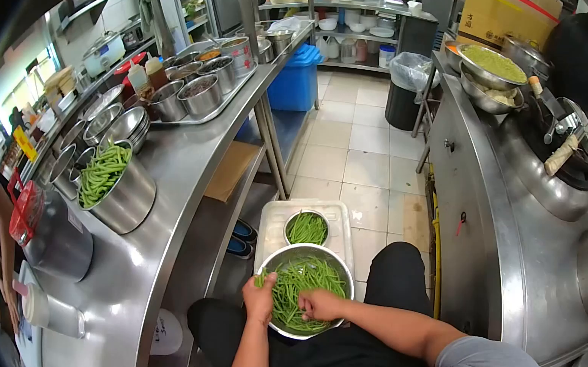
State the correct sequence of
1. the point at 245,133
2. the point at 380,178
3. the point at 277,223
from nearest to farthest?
1. the point at 277,223
2. the point at 380,178
3. the point at 245,133

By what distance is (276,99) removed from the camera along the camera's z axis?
5.603 ft

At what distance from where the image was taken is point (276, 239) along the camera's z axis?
0.947 m

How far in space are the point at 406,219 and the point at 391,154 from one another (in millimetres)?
530

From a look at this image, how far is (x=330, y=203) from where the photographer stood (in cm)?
101.5

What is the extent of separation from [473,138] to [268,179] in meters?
1.043

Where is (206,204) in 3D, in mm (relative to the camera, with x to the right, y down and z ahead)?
(-339, 76, 860)

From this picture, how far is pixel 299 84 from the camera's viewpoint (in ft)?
5.010

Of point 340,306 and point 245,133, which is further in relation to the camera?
point 245,133

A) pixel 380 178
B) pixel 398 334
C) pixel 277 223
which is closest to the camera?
pixel 398 334

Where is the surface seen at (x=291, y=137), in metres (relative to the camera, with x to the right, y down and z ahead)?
(-0.020, -0.306, 1.527)

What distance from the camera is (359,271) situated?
112.4cm

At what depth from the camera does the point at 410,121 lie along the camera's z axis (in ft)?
5.375

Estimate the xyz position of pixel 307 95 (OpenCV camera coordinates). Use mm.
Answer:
(80, -617, 1561)

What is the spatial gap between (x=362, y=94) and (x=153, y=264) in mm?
2218

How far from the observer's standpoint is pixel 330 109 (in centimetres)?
195.2

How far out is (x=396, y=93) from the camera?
153.0cm

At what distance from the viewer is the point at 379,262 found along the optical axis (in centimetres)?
64.6

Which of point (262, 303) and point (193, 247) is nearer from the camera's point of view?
point (262, 303)

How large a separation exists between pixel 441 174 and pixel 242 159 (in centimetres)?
86.8

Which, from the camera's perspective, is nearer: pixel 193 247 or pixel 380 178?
pixel 193 247

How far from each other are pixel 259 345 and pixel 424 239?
3.733 ft

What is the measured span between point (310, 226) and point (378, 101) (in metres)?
1.611
